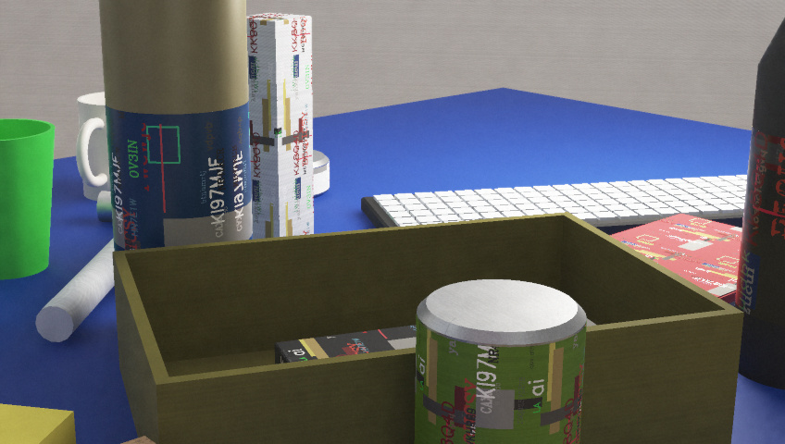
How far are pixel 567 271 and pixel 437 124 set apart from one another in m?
0.686

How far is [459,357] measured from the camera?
47.8 centimetres

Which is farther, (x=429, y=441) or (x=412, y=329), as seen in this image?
(x=412, y=329)

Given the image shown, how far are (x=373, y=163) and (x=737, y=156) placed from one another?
1.324ft

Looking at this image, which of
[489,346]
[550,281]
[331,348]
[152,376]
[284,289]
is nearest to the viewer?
[489,346]

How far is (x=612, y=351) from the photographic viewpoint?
1.893ft

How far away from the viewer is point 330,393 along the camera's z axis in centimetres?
53.3

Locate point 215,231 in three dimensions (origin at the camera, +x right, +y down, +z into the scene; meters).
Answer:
(-0.109, 0.006, 0.708)

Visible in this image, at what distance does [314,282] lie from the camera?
727mm

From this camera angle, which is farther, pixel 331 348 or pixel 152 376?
pixel 331 348

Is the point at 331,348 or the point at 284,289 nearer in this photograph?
the point at 331,348

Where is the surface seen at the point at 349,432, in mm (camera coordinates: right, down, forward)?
(-20, 99, 542)

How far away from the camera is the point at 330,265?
727mm

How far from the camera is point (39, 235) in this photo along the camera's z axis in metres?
0.870

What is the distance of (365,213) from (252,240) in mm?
332

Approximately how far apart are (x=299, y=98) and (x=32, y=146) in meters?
0.197

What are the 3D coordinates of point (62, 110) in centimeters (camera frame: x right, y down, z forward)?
(-110.0, -37.2, 385.3)

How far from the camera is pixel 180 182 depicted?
691 millimetres

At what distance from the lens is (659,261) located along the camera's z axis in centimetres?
84.3

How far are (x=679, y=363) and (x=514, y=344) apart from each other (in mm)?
157

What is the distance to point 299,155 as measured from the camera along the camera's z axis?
34.74 inches

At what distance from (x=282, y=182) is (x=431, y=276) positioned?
0.173 meters

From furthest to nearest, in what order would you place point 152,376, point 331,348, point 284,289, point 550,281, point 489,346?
1. point 550,281
2. point 284,289
3. point 331,348
4. point 152,376
5. point 489,346
